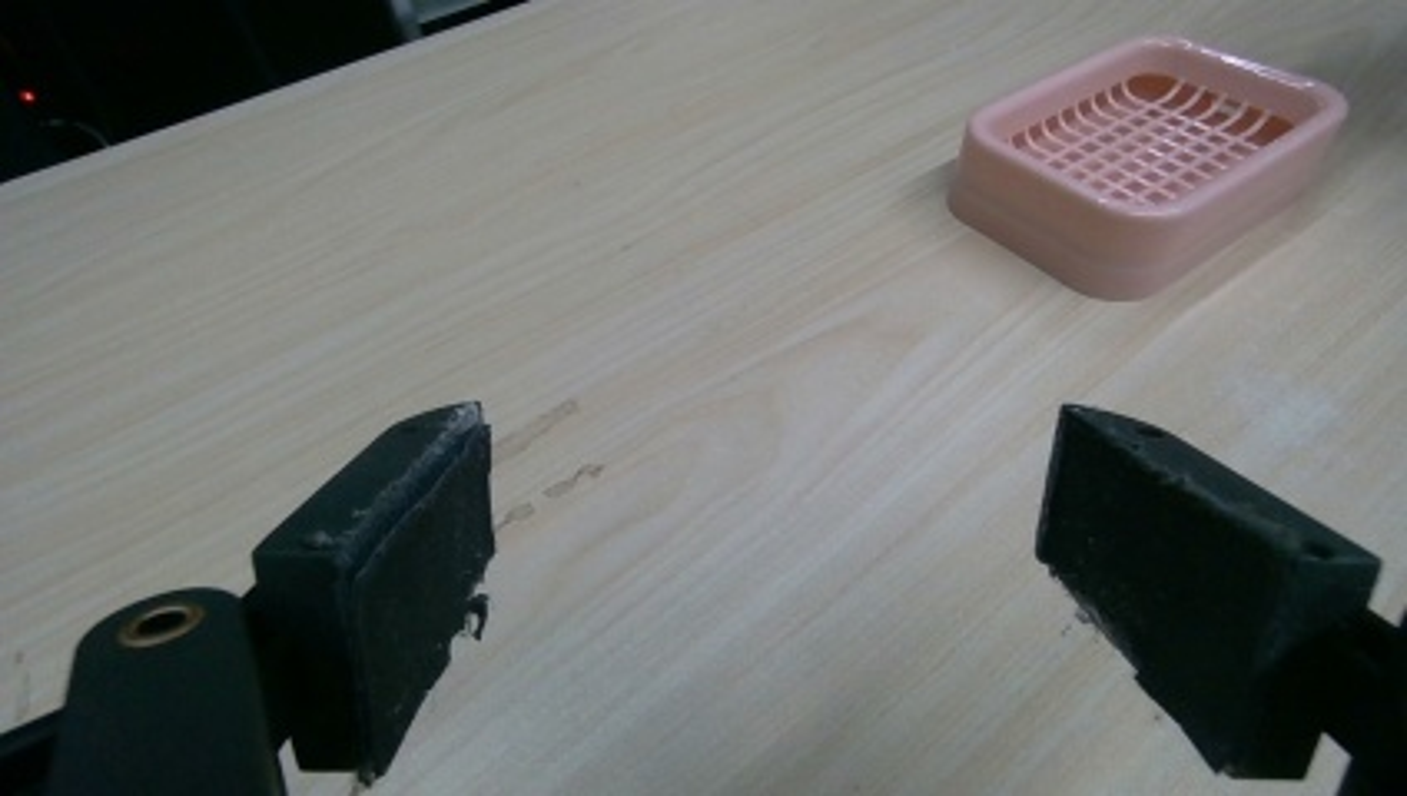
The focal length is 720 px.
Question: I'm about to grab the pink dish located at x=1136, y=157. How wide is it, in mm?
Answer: It's about 124 mm across.

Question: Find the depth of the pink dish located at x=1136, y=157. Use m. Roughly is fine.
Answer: Estimated at 0.27 m.

